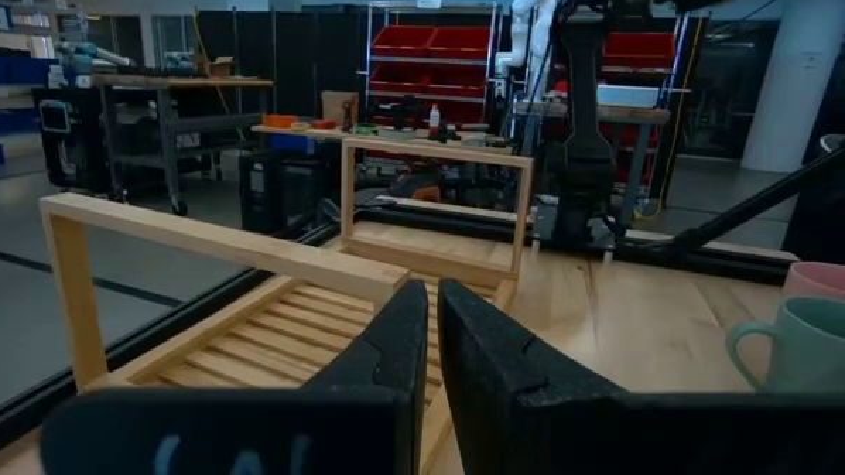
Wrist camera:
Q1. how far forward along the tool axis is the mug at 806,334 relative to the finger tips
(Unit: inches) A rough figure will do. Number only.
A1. 8

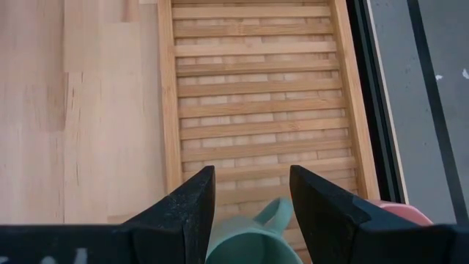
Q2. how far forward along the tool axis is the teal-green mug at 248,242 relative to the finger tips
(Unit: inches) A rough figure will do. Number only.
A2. 4

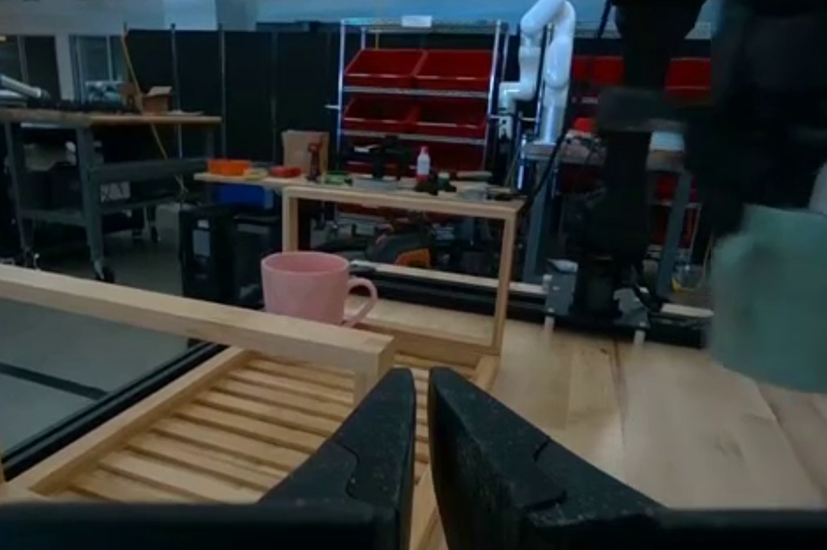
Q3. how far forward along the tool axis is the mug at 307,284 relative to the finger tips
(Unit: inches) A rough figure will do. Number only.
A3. 17

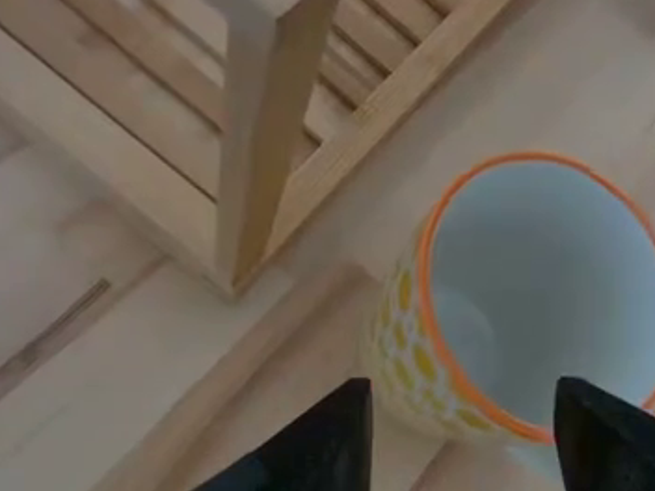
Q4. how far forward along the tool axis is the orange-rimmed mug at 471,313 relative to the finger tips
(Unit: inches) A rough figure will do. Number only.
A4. 5

